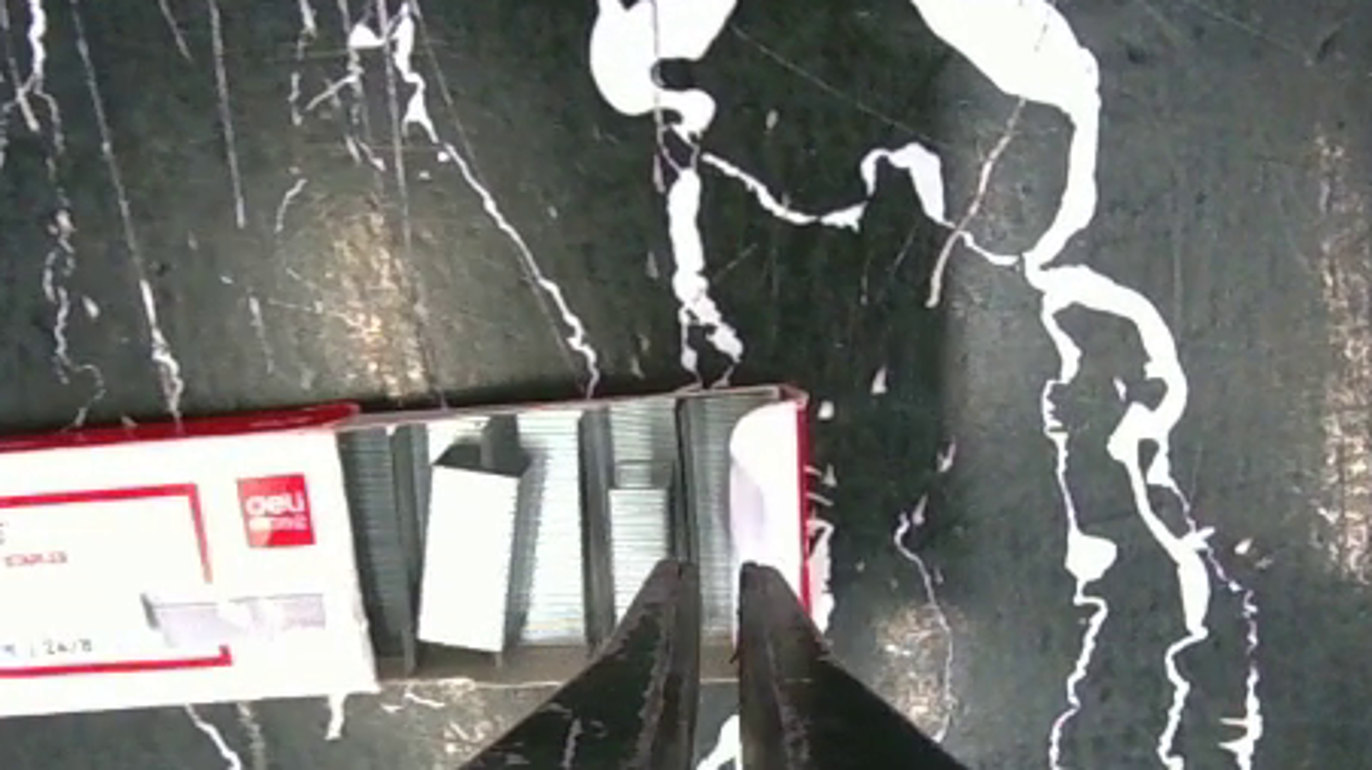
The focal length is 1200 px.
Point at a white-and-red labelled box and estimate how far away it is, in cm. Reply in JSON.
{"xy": [159, 564], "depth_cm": 16.3}
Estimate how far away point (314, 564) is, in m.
0.162
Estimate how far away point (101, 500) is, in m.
0.161
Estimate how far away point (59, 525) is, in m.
0.162
